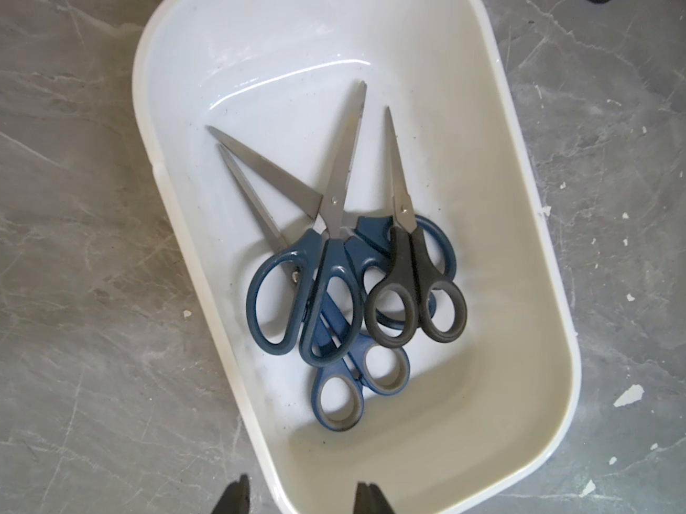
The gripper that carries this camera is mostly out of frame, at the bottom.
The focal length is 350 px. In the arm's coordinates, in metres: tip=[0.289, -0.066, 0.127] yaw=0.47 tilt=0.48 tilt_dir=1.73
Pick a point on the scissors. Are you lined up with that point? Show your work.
Scissors: pixel (355, 381)
Where the gripper would land: (266, 390)
Error right in the picture ≈ 0.054 m
Error up in the picture ≈ 0.005 m
Picture right, in the arm's axes = (cos(yaw), sin(yaw)) = (cos(0.47), sin(0.47)) = (0.892, 0.453)
Picture up, in the arm's axes = (-sin(yaw), cos(yaw)) = (-0.453, 0.892)
Move = error right × picture right + error up × picture up = 0.054 × (0.892, 0.453) + 0.005 × (-0.453, 0.892) = (0.046, 0.029) m
New position = tip + move = (0.289, -0.066) + (0.046, 0.029) = (0.335, -0.037) m
Distance to move = √(0.046² + 0.029²) = 0.054 m
Lined up (within 0.02 m)? 0.054 ≥ 0.02, so no
